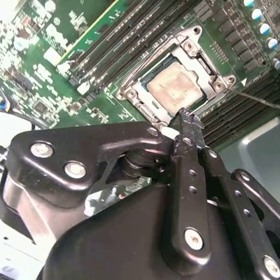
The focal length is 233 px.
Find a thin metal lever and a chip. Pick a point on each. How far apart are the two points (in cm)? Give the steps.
Thin metal lever: at (257, 99), depth ≈ 22.5 cm
Chip: at (173, 87), depth ≈ 21.8 cm
Gap in the image plane ≈ 8.3 cm
Depth gap = 22.5 - 21.8 = 0.7 cm
Straight-line distance = sqrt(gap in the image plane^2 + depth gap^2) = sqrt(8.3^2 + 0.7^2) = 8.3 cm
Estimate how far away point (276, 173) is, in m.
0.199
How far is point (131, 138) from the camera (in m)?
0.100
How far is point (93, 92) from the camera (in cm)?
21.4
